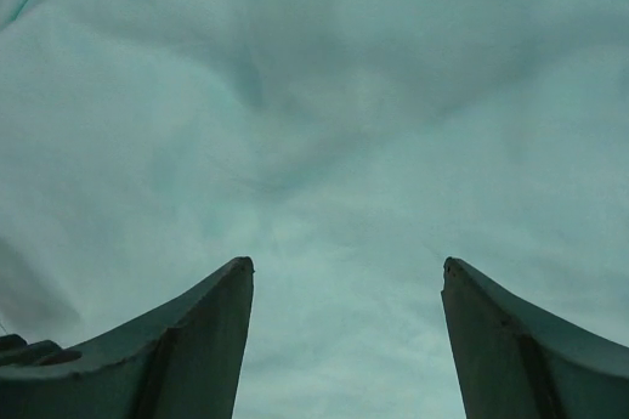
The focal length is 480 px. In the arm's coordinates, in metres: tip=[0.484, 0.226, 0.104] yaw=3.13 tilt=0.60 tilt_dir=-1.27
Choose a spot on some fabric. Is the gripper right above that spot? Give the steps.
Fabric: pixel (355, 106)
Spot straight below the gripper: (386, 190)
Offset right in the image ≈ -0.014 m
Offset up in the image ≈ 0.041 m
Image right, in the arm's axes = (cos(yaw), sin(yaw)) = (cos(3.13), sin(3.13)) = (-1.000, 0.012)
Image up, in the arm's axes = (-sin(yaw), cos(yaw)) = (-0.012, -1.000)
Move = offset right × image right + offset up × image up = -0.014 × (-1.000, 0.012) + 0.041 × (-0.012, -1.000) = (0.014, -0.041) m
Target = tip + move = (0.484, 0.226) + (0.014, -0.041) = (0.498, 0.185) m
Distance to move = √(0.014² + (-0.041)²) = 0.043 m
Lined up (within 0.02 m)? 0.043 ≥ 0.02, so no
